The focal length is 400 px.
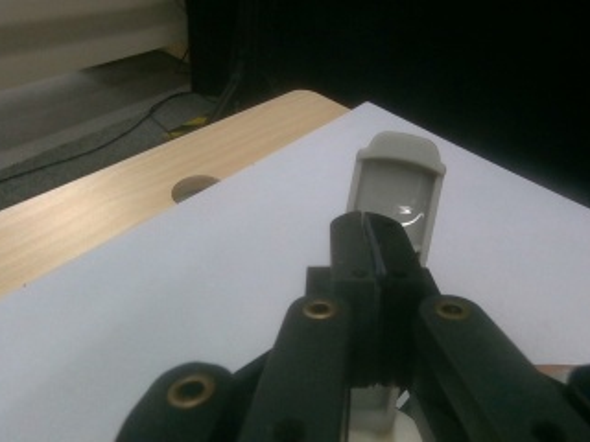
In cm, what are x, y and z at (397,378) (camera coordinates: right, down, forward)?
(2.1, 3.2, 8.0)

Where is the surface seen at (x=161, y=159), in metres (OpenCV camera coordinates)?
(-0.132, -0.061, 0.408)

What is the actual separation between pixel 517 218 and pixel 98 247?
1.168ft

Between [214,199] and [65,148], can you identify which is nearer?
[214,199]

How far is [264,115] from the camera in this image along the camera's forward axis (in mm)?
489

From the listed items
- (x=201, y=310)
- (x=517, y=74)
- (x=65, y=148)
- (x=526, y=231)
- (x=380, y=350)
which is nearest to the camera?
(x=380, y=350)

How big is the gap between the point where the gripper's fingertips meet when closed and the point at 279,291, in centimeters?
17.5

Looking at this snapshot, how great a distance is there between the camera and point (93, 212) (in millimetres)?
348

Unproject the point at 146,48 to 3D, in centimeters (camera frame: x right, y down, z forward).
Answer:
(-54.6, -63.8, 151.5)

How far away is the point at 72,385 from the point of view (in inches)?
8.84

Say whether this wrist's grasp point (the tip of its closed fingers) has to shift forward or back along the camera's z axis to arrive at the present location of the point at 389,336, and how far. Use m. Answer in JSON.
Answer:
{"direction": "back", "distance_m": 0.032}

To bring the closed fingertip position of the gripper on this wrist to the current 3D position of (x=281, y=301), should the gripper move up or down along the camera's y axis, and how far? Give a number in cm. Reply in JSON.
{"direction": "down", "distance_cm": 4.7}

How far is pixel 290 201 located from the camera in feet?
1.15

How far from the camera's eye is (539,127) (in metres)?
0.68

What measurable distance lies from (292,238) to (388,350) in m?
0.24

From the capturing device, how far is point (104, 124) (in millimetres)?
1524

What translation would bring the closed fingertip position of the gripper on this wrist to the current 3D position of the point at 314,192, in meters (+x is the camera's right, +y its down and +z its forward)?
(0.000, -0.033, 0.249)

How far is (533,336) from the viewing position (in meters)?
0.27

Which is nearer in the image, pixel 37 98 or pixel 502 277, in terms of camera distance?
pixel 502 277

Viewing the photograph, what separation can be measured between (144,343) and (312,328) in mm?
208

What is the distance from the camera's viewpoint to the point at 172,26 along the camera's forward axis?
155.1 cm

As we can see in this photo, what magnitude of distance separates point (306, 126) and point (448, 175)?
17.7cm

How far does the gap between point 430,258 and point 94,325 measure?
24.2 centimetres

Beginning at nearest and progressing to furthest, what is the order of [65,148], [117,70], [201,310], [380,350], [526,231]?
[380,350] < [201,310] < [526,231] < [65,148] < [117,70]

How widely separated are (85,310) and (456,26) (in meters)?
0.74

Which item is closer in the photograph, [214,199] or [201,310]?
[201,310]

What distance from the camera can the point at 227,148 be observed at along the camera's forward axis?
43.4 centimetres
